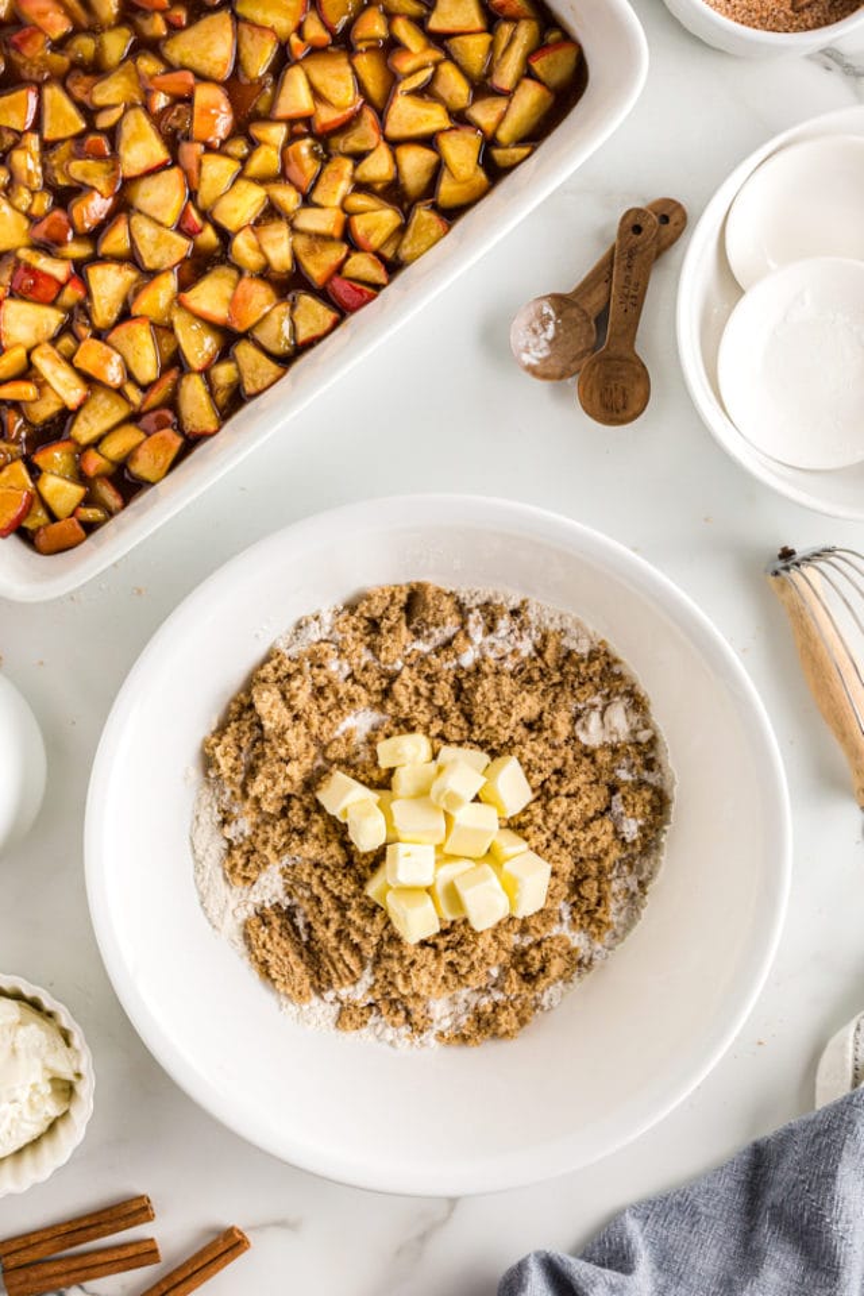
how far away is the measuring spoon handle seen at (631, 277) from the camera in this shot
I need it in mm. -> 658 millimeters
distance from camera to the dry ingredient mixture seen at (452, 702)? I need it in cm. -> 66.2 centimeters
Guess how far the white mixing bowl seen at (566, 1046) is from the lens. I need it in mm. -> 667 millimeters
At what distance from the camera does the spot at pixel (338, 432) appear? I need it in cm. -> 67.0 centimeters
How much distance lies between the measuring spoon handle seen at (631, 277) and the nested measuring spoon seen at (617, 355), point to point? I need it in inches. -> 1.2 inches
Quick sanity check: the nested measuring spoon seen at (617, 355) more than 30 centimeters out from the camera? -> yes
